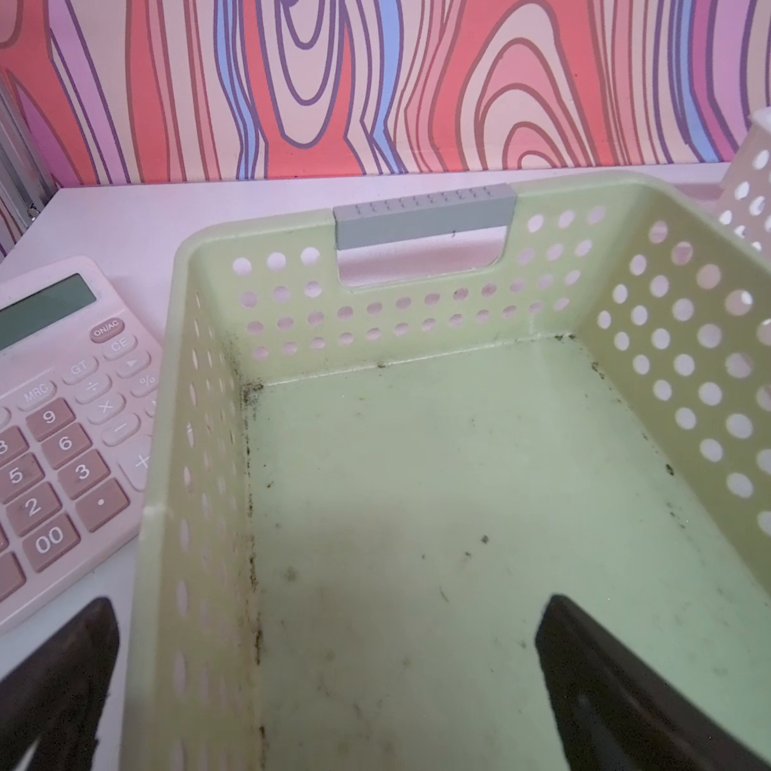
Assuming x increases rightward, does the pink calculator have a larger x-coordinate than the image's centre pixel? no
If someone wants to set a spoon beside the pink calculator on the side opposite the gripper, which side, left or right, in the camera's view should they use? left
